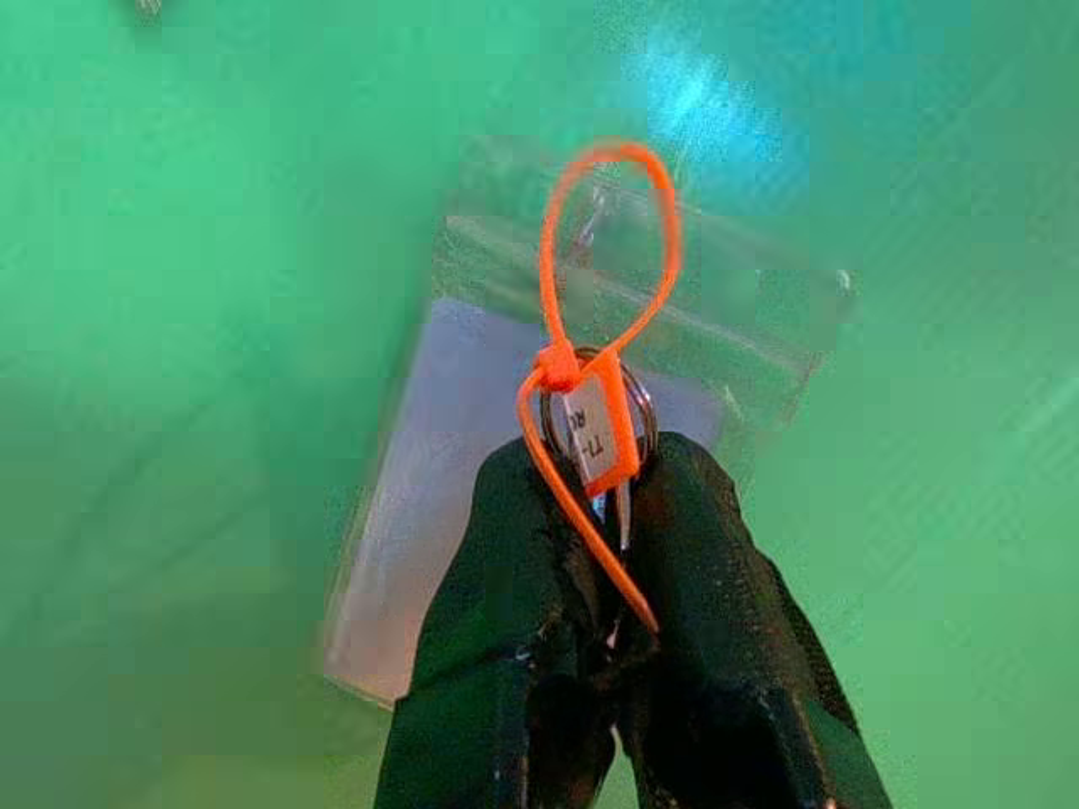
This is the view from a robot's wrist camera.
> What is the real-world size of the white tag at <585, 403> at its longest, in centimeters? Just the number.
1.1
